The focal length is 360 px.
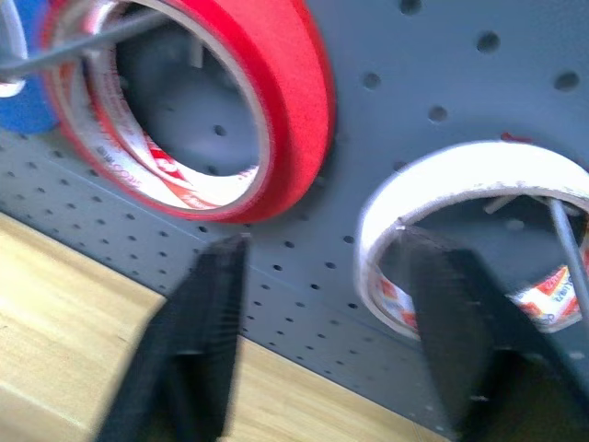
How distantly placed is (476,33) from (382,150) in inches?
1.83

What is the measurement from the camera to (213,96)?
0.147 m

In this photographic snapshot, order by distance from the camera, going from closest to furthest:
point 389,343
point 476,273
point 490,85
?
point 476,273
point 490,85
point 389,343

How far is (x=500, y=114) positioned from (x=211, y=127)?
0.110 metres

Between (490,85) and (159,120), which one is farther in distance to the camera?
(159,120)

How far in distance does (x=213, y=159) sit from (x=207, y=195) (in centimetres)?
1.7

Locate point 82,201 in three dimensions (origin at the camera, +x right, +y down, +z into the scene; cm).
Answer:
(-14.0, -1.3, 24.3)

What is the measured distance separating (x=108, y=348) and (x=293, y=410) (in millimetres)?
140

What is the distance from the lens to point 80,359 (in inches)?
9.66

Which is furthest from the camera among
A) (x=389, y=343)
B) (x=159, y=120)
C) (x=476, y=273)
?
(x=389, y=343)

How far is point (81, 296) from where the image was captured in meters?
0.271

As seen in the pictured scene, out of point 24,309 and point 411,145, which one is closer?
point 411,145

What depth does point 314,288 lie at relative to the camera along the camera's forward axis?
21.6 centimetres

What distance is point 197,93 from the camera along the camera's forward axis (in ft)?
0.488

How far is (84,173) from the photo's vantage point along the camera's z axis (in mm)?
220

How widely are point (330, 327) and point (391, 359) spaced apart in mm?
48

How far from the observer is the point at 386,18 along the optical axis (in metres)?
0.111

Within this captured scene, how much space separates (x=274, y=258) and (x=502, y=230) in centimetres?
11.4

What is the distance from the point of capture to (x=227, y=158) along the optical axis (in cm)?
16.5

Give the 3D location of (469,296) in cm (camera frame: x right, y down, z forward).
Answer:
(3.4, 1.4, 6.9)

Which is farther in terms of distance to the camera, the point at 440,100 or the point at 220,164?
the point at 220,164

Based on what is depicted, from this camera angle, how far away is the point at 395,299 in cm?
15.8

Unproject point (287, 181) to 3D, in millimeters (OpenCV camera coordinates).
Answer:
(-1, -16, 146)
